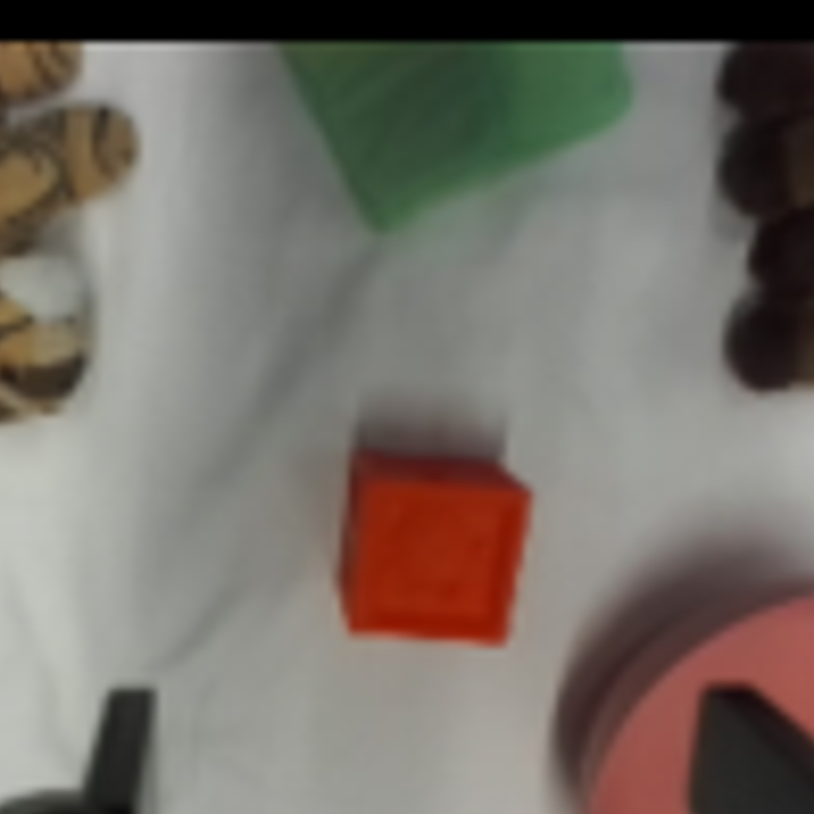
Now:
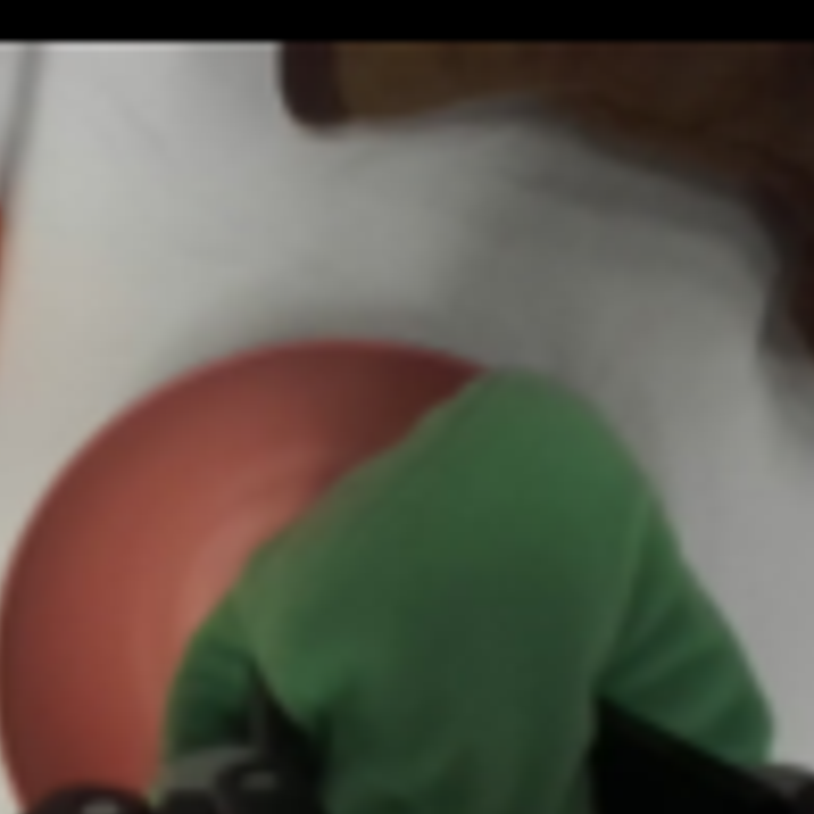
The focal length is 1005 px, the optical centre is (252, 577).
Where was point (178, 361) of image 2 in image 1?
[639, 566]
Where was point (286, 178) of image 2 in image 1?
[730, 426]
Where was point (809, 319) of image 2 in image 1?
out of view
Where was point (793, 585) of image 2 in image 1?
out of view
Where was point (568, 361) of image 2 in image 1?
out of view
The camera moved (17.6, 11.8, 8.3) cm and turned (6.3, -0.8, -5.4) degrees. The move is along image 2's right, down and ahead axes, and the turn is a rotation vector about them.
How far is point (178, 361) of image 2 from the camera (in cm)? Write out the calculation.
In image 1: (639, 566)
Lens distortion: small
Without the rotation = (639, 566) rotated by (-6.3, 0.8, 5.4) degrees = (652, 715)
Disparity in x = 652 - 178 = 474 px
Pixels from centre = 652 - 252 = 400 px
Depth = (focal length * move right - pixels from centre * move ahead) / disparity = (1005 * 17.6 - 400 * 8.3) / 474 = (17688 - 3320) / 474 = 14368 / 474 = 30.3 cm
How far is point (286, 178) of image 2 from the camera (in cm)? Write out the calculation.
In image 1: (730, 426)
Lens distortion: small
Without the rotation = (730, 426) rotated by (-6.3, 0.8, 5.4) degrees = (750, 583)
Disparity in x = 750 - 286 = 464 px
Pixels from centre = 750 - 252 = 498 px
Depth = (focal length * move right - pixels from centre * move ahead) / disparity = (1005 * 17.6 - 498 * 8.3) / 464 = (17688 - 4133.4) / 464 = 13554.6 / 464 = 29.2 cm
